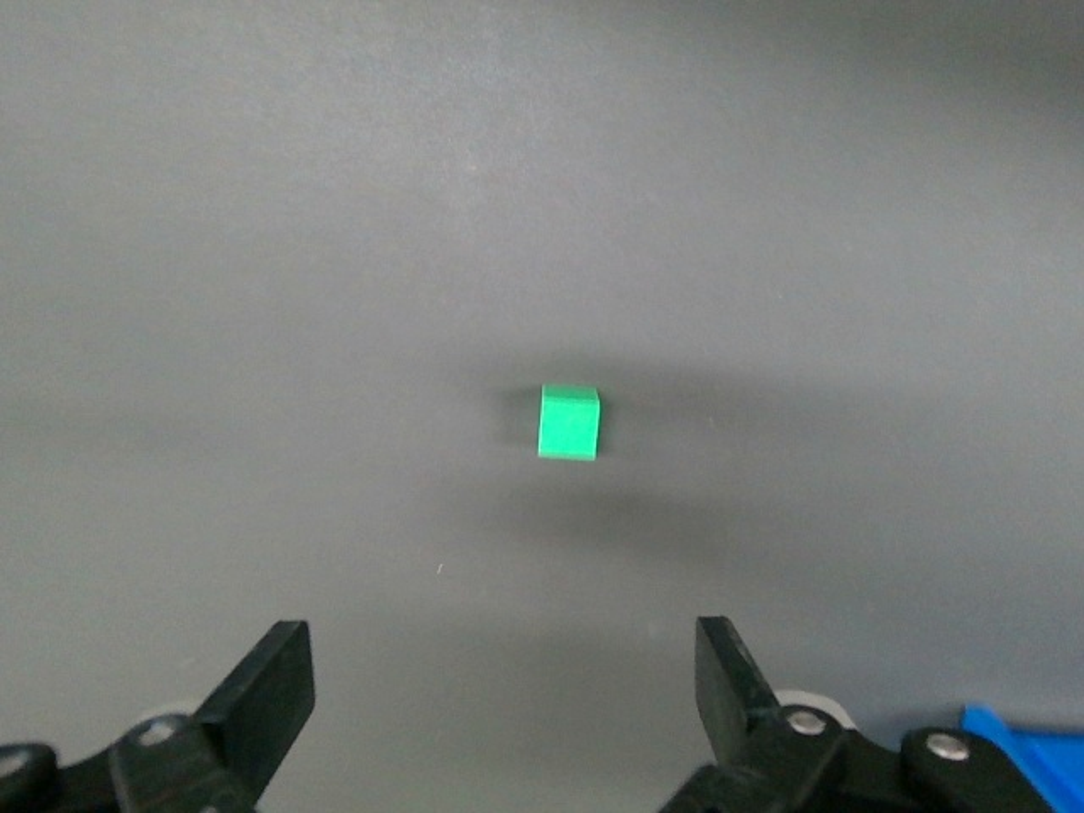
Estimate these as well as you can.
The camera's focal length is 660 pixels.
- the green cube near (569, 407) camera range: 39.6 cm
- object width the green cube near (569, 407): 3.5 cm
